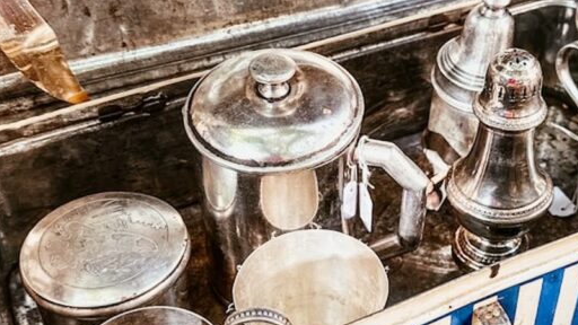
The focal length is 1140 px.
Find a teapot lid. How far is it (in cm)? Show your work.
Pixel: (274, 110)
Edges: (184, 116), (362, 103)
Size in the image = sqrt((362 - 184)**2 + (116 - 103)**2) = 178 px
Physical size ~ 9.9 cm
Depth = focal length * physical size / size in the image = 1140 * 9.9 / 178 = 63.4 cm
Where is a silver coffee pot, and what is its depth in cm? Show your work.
Pixel: (291, 156)
Edges: (190, 96), (420, 235)
Size in the image = sqrt((420 - 190)**2 + (235 - 96)**2) = 269 px
Physical size ~ 15.3 cm
Depth = focal length * physical size / size in the image = 1140 * 15.3 / 269 = 64.8 cm
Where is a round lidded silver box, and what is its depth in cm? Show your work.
Pixel: (104, 260)
Edges: (25, 288), (186, 231)
Size in the image = sqrt((186 - 25)**2 + (288 - 231)**2) = 171 px
Physical size ~ 9.5 cm
Depth = focal length * physical size / size in the image = 1140 * 9.5 / 171 = 63.3 cm
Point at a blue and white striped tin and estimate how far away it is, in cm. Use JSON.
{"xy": [535, 304], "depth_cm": 63.7}
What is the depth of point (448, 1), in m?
0.818
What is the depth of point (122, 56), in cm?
72.5
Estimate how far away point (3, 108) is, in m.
0.684
